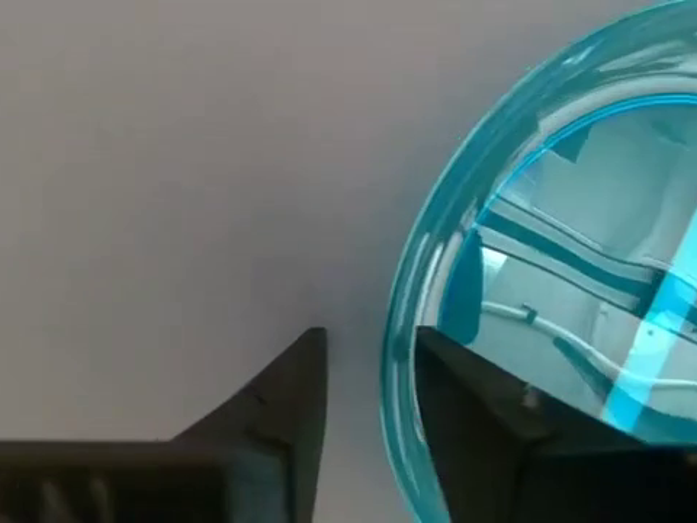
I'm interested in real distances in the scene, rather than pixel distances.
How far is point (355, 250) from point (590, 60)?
0.067m

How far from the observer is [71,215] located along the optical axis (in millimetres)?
88

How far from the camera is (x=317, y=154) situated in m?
0.099

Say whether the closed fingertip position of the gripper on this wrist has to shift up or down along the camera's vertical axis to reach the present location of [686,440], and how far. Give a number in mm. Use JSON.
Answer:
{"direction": "down", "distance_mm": 28}

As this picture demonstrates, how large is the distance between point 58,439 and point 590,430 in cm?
9.9

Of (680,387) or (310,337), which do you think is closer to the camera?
(310,337)

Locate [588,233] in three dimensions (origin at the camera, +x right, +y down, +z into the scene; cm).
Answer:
(5.7, -0.7, 11.5)

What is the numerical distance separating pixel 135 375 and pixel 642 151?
0.125 metres

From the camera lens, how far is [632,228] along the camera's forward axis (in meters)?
0.117

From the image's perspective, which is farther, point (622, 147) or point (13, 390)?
point (622, 147)

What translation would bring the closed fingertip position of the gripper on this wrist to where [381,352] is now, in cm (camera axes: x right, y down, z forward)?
(0.3, 0.1, -0.2)

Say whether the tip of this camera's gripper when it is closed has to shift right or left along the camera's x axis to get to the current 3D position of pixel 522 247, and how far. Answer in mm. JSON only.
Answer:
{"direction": "right", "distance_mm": 36}

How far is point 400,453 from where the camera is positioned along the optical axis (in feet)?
0.375

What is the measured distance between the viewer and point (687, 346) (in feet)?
0.414

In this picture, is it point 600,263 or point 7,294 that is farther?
point 600,263

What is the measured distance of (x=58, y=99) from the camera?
0.084 meters

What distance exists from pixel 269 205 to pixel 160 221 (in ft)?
0.072

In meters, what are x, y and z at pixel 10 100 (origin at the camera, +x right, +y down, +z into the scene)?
(-0.061, -0.029, 0.082)

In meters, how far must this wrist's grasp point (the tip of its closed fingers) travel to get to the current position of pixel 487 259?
0.034

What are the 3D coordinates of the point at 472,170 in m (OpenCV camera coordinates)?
(0.027, -0.020, 0.106)

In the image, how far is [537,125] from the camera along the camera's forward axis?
0.108m

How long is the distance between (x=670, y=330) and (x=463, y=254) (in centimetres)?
6.1

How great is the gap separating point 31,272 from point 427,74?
0.090 metres

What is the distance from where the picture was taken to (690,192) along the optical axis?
0.120 metres

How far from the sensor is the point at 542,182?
0.111 m
